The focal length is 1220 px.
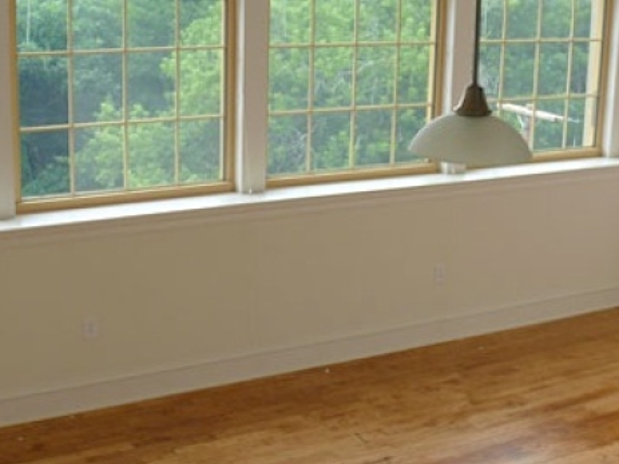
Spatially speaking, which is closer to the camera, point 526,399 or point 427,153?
point 427,153

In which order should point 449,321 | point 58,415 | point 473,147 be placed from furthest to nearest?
point 449,321
point 58,415
point 473,147

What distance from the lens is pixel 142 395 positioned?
5.62 metres

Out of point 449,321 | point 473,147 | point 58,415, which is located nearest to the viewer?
point 473,147

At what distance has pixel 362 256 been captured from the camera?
20.1 feet

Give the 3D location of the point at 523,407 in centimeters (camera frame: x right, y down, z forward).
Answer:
(100, 82, 569)

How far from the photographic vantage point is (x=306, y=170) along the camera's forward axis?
20.0ft

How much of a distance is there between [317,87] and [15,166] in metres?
1.59

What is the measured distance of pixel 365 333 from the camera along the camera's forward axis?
245 inches

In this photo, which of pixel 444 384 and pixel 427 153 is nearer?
pixel 427 153

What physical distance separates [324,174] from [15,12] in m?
1.78

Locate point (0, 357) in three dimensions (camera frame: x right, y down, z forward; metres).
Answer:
(-1.34, 0.54, 5.21)

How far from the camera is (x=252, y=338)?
5868 mm

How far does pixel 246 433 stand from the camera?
5.28 meters

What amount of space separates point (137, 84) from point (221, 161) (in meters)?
0.59

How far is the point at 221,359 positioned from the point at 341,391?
0.59m

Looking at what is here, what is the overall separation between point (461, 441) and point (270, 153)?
1696mm

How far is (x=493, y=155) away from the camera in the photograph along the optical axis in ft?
10.2

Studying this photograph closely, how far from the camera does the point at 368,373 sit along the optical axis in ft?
19.8

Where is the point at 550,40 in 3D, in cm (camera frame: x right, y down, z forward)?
(133, -106, 679)

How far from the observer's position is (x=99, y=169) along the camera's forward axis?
5500 mm

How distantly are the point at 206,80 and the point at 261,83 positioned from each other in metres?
0.26

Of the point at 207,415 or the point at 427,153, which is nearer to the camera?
the point at 427,153
